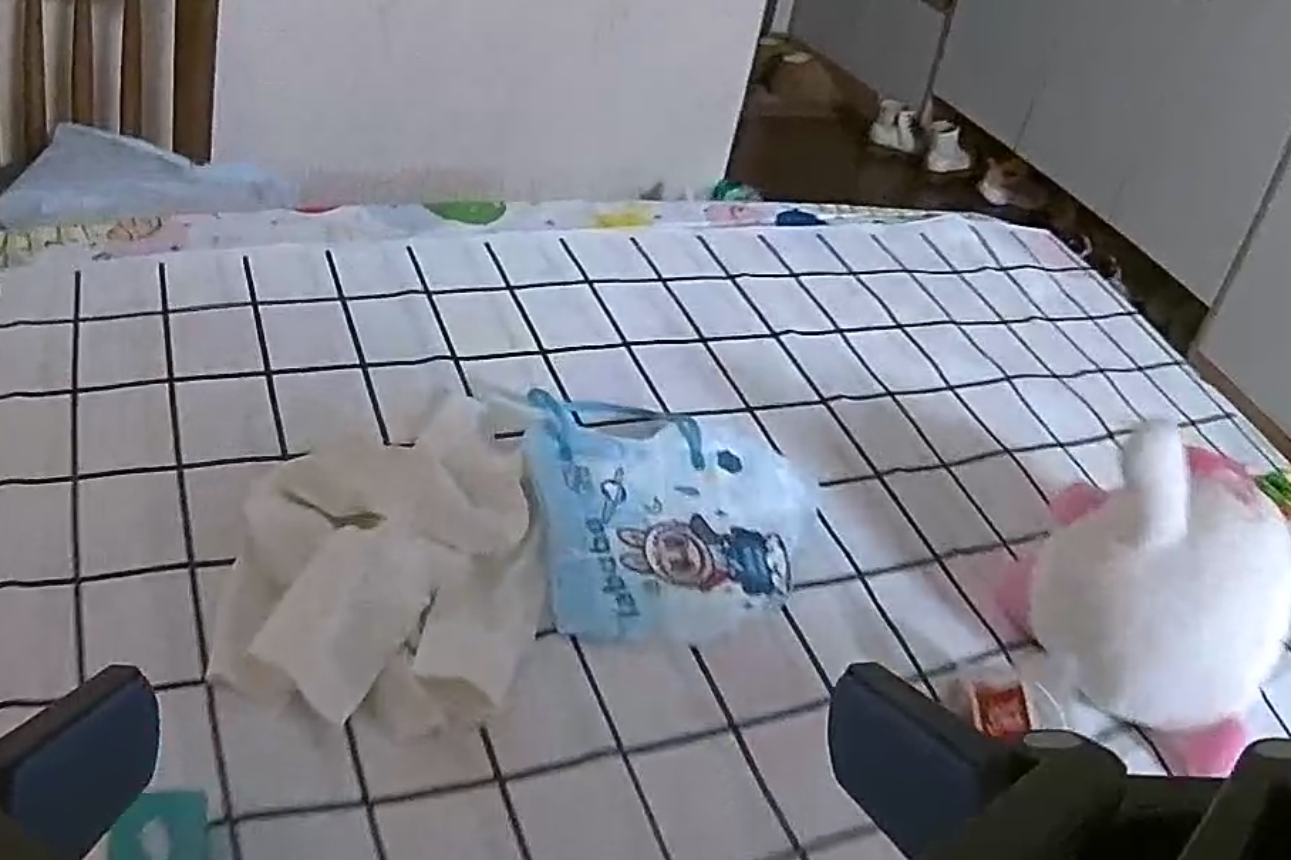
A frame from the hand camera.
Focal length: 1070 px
(1) If the blue cartoon bag located at (676,529) were picked up and set down at the white cloth located at (391,574), which way would it have moved across the image: left or right?
Solution: left
(2) Is the 130 mm opening of the gripper too small for the white cloth located at (391,574)?
Solution: nope
